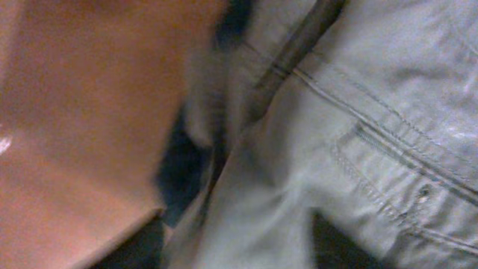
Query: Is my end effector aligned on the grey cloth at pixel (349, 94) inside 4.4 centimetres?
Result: no
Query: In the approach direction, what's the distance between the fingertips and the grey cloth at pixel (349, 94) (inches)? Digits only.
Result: 4.8
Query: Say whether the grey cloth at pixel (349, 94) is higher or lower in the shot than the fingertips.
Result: higher
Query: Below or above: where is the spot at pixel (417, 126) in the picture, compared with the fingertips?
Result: above
